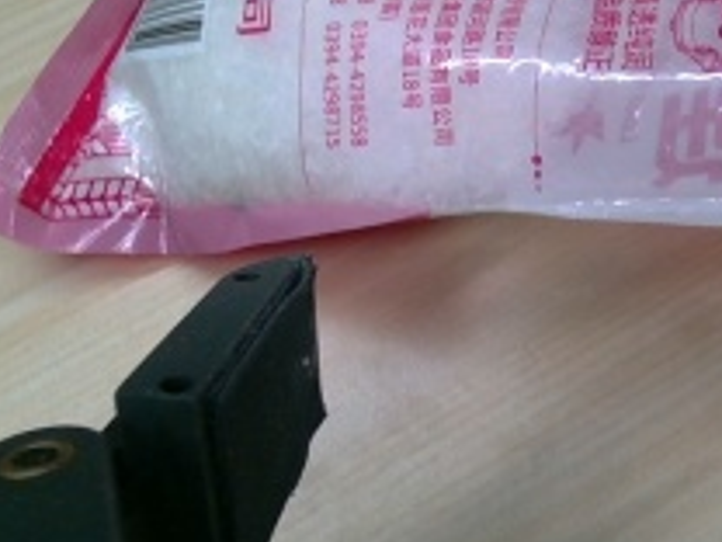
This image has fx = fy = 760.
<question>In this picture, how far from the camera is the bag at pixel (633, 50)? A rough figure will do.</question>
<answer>11 cm</answer>
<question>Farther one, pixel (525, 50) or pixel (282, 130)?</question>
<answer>pixel (282, 130)</answer>
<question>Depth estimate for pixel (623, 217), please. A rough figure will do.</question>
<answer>11 cm</answer>
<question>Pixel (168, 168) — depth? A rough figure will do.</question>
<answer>16 cm</answer>
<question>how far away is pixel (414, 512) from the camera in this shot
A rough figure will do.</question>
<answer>13 cm</answer>
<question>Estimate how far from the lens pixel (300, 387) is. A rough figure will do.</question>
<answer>10 cm</answer>
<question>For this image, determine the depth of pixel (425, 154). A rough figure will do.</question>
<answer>13 cm</answer>
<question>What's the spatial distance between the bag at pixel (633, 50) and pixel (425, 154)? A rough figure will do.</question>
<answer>4 cm</answer>
